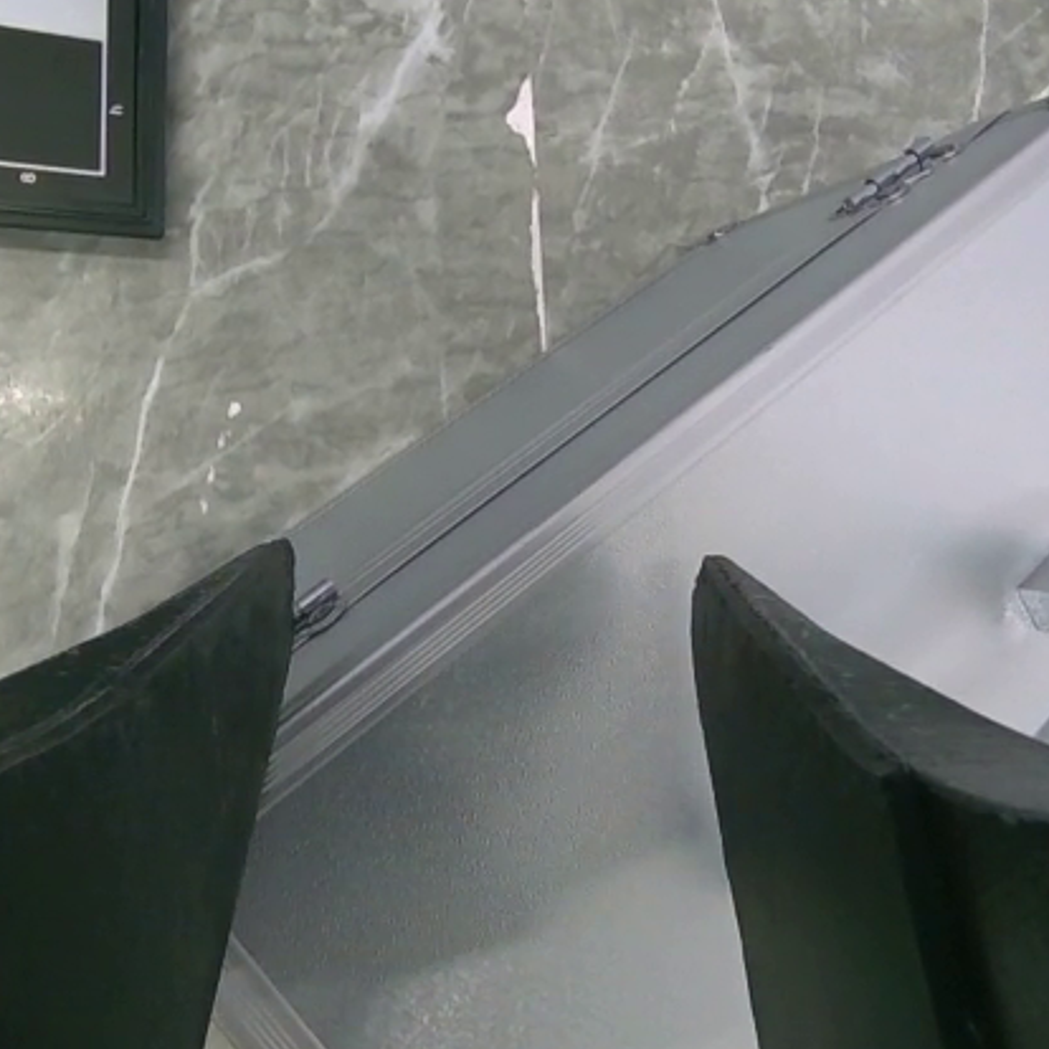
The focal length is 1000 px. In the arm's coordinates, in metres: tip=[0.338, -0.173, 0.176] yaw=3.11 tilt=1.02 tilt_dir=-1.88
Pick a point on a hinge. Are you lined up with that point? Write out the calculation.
Hinge: pixel (926, 155)
Where the gripper would land, going straight down: (486, 572)
Error right in the picture ≈ 0.109 m
Error up in the picture ≈ 0.090 m
Picture right, in the arm's axes = (cos(yaw), sin(yaw)) = (cos(3.11), sin(3.11)) = (-1.000, 0.032)
Picture up, in the arm's axes = (-sin(yaw), cos(yaw)) = (-0.032, -1.000)
Move = error right × picture right + error up × picture up = 0.109 × (-1.000, 0.032) + 0.090 × (-0.032, -1.000) = (-0.112, -0.087) m
New position = tip + move = (0.338, -0.173) + (-0.112, -0.087) = (0.226, -0.260) m
Distance to move = √((-0.112)² + (-0.087)²) = 0.142 m
Lined up (within 0.02 m)? 0.142 ≥ 0.02, so no
